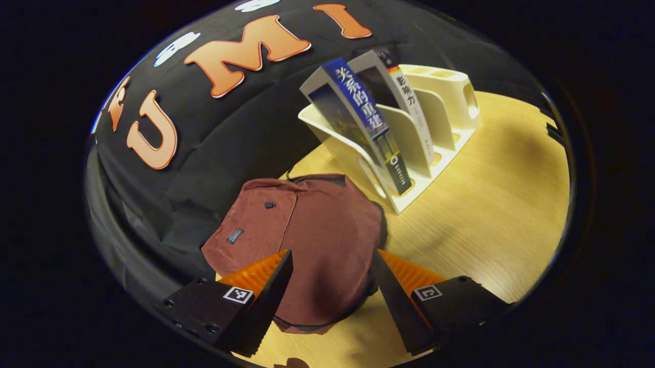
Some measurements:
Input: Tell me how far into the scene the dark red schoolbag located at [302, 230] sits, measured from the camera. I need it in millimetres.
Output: About 264 mm from the camera.
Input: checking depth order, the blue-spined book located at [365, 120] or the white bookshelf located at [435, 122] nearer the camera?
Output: the blue-spined book
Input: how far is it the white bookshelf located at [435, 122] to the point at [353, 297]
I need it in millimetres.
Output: They're about 347 mm apart.
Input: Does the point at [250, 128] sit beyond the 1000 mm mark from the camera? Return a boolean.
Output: false
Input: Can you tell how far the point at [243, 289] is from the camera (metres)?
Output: It's 0.068 m away.
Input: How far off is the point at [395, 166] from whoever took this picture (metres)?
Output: The point at [395, 166] sits about 0.231 m away.
